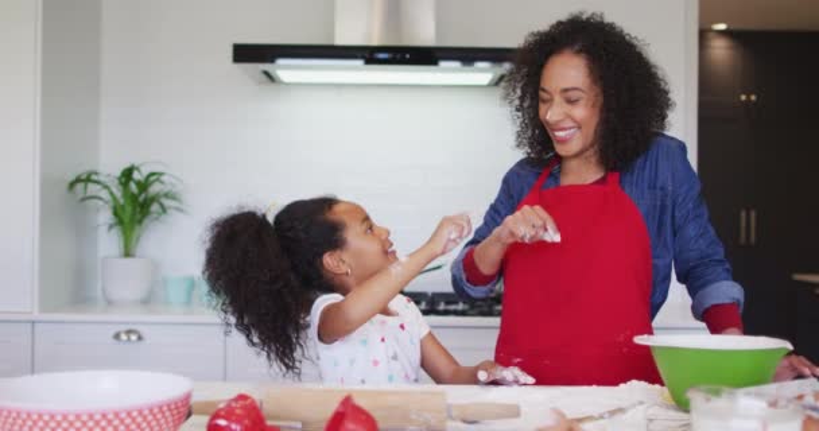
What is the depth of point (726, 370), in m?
1.067
